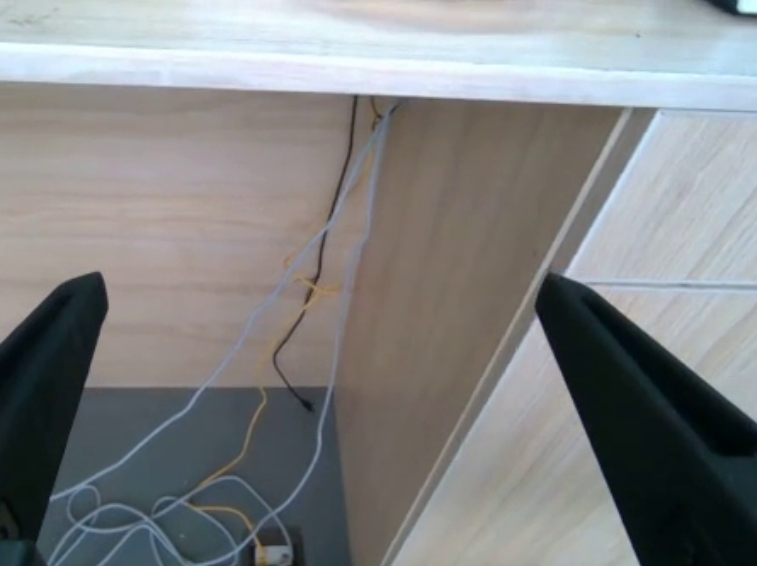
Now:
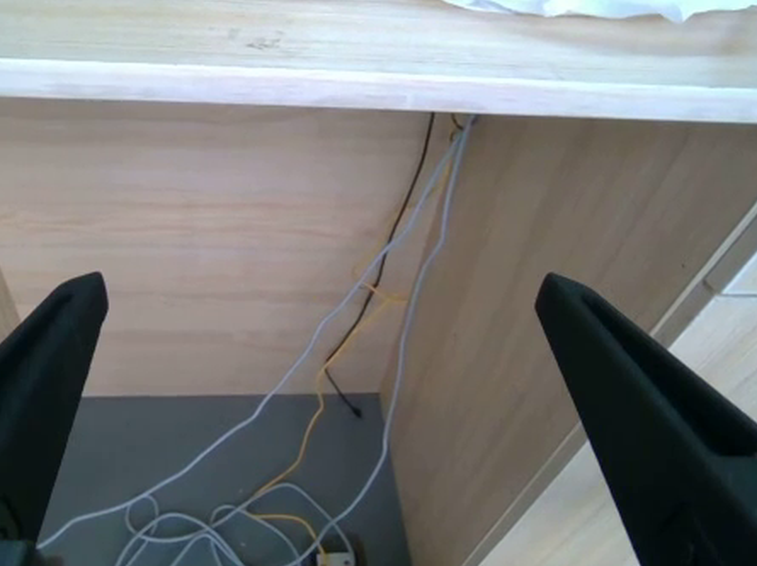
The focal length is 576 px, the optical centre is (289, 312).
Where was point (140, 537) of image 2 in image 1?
[79, 527]
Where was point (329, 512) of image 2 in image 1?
[270, 505]
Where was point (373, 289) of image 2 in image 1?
[310, 283]
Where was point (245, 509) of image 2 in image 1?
[187, 500]
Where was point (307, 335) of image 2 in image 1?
[252, 328]
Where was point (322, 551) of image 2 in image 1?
[259, 543]
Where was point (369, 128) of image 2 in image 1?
[295, 118]
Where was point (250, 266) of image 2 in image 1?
[189, 257]
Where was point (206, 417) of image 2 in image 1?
[155, 409]
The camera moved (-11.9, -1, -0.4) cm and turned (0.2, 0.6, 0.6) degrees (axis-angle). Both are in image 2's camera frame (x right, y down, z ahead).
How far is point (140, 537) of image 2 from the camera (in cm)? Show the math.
Same point in image 1: (79, 527)
Lens distortion: small
Corrected for the turn = (79, 527) rotated by (-0.2, -0.6, -0.6) degrees = (74, 532)
Shift in x = 74 - 140 = -66 px
Pixels from centre = 74 - 289 = -215 px
Depth = (focal length * move right - pixels from centre * move ahead) / shift = (576 * (-11.9) - (-215) * (-0.4)) / (-66) = (-6854.4 - 86) / (-66) = -6940.4 / (-66) = 105.2 cm
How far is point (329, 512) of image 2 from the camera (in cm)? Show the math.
Same point in image 1: (270, 505)
Lens distortion: small
Corrected for the turn = (270, 505) rotated by (-0.2, -0.6, -0.6) degrees = (266, 508)
Shift in x = 266 - 329 = -63 px
Pixels from centre = 266 - 289 = -23 px
Depth = (focal length * move right - pixels from centre * move ahead) / shift = (576 * (-11.9) - (-23) * (-0.4)) / (-63) = (-6854.4 - 9.2) / (-63) = -6863.6 / (-63) = 108.9 cm
